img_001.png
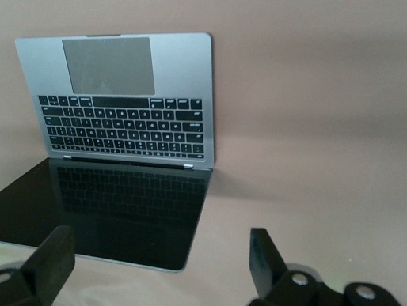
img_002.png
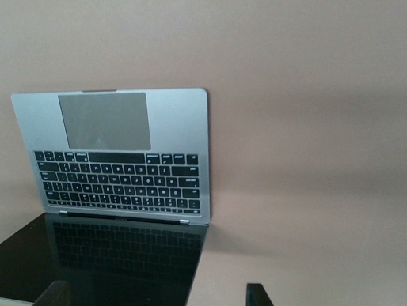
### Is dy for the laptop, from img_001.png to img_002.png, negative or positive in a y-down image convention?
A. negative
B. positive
B

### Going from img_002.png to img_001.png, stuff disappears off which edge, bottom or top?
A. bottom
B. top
B

